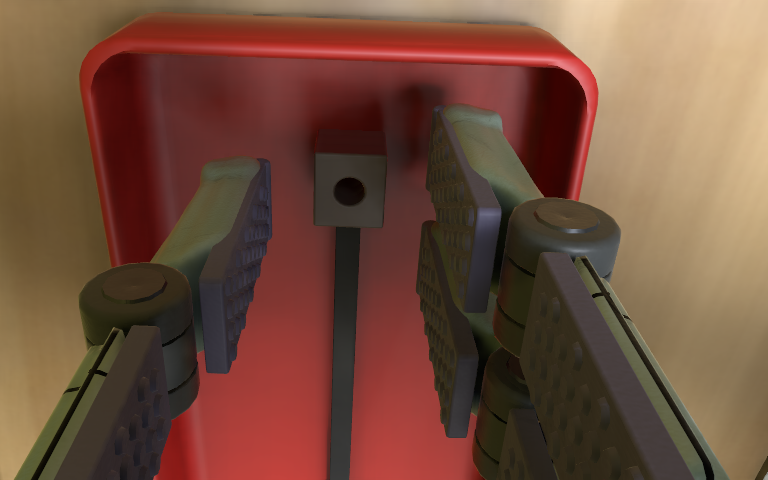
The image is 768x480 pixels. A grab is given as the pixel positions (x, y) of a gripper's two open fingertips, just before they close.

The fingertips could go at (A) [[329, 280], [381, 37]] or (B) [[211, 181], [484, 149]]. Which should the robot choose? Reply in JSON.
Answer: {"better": "B", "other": "blocked"}

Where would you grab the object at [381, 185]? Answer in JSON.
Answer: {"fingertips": [[265, 167], [430, 169]]}

